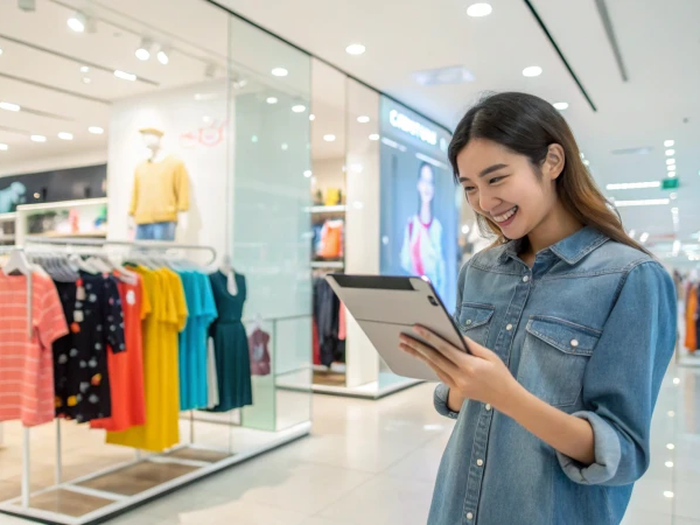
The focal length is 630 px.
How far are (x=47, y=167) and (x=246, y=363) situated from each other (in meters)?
6.51

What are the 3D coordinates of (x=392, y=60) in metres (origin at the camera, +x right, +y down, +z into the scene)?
(0.38, -1.83, 5.70)

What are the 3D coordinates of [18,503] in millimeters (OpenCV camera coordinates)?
(-1836, 1333, 3472)

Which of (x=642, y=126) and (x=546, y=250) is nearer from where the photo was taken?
(x=546, y=250)

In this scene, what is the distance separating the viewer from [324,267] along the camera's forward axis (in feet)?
25.8

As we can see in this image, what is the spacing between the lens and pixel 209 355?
4159 millimetres

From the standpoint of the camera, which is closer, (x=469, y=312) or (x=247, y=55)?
(x=469, y=312)

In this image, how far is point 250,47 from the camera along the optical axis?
477cm

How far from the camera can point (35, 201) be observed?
881 cm

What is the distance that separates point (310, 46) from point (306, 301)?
216 centimetres

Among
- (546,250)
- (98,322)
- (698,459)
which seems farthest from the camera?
(698,459)

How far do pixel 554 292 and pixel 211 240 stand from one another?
16.0 ft

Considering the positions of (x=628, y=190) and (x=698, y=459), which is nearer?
(x=698, y=459)

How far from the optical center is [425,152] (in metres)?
7.86

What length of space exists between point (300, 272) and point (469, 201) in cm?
419

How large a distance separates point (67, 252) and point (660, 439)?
4566 mm

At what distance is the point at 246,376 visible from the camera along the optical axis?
434 centimetres

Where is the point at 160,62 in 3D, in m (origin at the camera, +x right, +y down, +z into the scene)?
(-1.65, -1.74, 5.47)

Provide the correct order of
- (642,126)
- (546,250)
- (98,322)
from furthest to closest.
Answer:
(642,126), (98,322), (546,250)

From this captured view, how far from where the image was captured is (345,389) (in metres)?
6.90

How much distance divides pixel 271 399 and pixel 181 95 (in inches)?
121

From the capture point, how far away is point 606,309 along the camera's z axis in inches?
39.7

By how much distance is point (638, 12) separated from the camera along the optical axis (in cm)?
473
